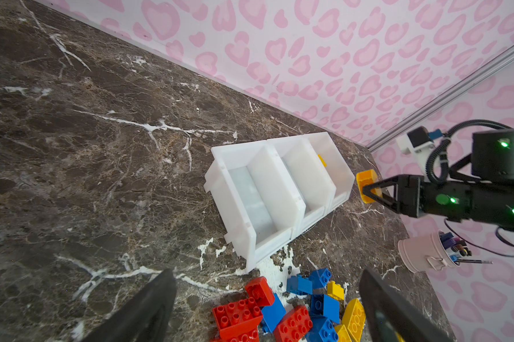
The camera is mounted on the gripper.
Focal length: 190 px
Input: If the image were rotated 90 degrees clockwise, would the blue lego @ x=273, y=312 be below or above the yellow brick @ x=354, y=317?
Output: Above
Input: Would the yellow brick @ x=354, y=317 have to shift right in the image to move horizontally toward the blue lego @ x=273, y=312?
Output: No
